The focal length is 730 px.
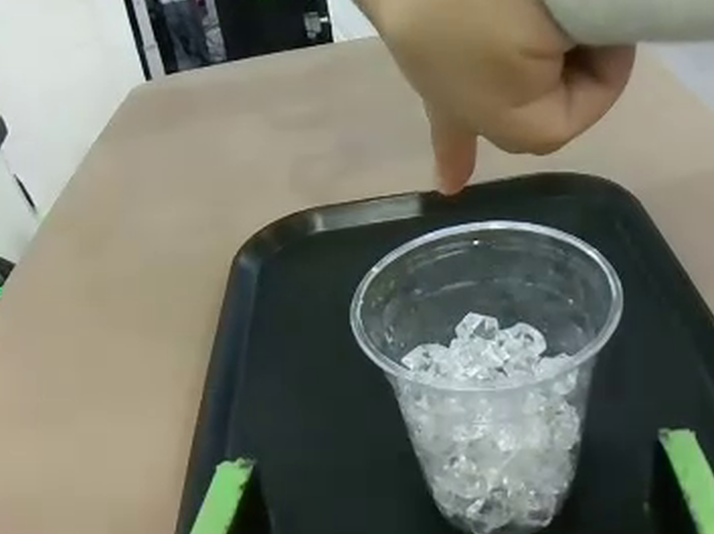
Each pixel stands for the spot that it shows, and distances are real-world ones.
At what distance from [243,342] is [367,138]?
259 millimetres

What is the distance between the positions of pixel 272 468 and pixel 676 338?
0.708ft

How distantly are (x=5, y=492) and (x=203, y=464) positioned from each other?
122 millimetres

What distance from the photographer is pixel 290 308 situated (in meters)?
0.43

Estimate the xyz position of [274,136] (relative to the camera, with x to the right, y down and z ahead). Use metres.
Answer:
(-0.075, -0.117, 0.643)

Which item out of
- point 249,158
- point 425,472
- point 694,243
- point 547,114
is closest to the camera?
point 547,114

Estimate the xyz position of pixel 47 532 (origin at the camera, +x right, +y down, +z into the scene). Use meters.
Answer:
(-0.153, 0.131, 0.320)

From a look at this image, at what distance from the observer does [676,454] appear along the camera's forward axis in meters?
0.12

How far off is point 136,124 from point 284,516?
0.54 m

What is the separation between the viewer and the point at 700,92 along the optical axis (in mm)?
2570

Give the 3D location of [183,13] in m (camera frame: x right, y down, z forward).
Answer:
(-0.750, -1.069, 2.901)

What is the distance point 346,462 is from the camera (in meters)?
0.33

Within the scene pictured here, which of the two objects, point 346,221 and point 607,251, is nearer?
point 607,251

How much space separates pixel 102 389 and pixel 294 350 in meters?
0.12

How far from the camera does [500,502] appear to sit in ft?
0.86

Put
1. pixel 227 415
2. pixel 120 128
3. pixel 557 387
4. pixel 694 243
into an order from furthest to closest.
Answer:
pixel 120 128, pixel 694 243, pixel 227 415, pixel 557 387

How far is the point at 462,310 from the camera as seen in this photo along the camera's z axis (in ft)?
0.93

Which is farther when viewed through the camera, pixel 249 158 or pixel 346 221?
pixel 249 158

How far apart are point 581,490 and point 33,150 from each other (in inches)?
67.46

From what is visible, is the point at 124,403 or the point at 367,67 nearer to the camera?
the point at 124,403

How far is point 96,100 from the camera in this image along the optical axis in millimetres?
1659

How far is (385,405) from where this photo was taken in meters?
0.36

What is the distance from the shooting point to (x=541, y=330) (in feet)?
0.91
